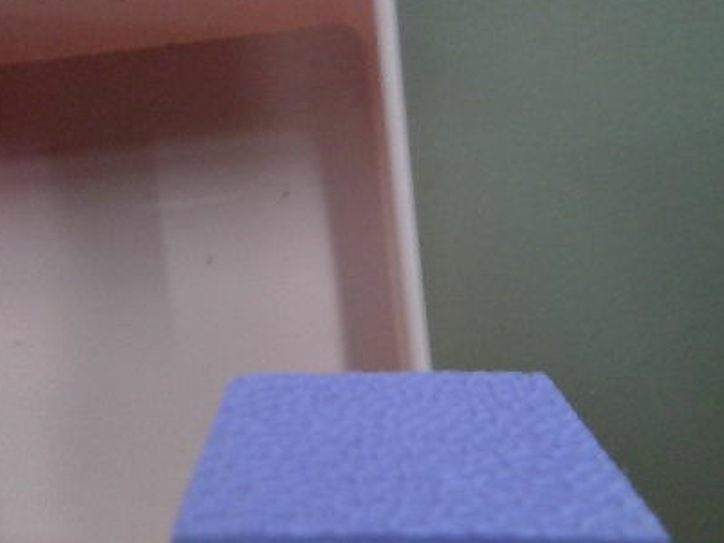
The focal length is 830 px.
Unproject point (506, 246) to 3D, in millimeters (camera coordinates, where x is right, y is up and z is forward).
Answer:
(54, 10, 318)

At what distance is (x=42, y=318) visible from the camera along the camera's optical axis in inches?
12.95

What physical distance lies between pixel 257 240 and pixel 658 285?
0.15m

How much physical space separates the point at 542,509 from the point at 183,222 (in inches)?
9.99

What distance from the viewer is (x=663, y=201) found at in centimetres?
31.3

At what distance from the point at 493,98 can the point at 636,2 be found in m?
0.06

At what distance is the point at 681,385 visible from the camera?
0.32 metres

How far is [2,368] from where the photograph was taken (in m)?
0.33

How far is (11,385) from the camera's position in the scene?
33.3 cm

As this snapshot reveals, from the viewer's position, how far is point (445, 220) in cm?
31.8

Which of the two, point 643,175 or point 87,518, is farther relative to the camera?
point 87,518

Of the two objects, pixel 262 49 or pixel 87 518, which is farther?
pixel 87 518

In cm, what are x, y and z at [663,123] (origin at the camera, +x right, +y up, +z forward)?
(11.0, 5.4, 31.0)

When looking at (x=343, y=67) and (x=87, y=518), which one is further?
(x=87, y=518)

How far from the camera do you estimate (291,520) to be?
3.31 inches

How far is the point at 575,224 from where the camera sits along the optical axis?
0.32 metres

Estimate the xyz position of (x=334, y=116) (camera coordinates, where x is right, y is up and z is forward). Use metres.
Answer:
(-0.010, 0.059, 0.314)

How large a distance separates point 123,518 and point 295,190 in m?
0.15

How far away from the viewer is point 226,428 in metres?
0.10

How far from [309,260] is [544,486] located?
0.23m

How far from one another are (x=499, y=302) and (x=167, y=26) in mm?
159
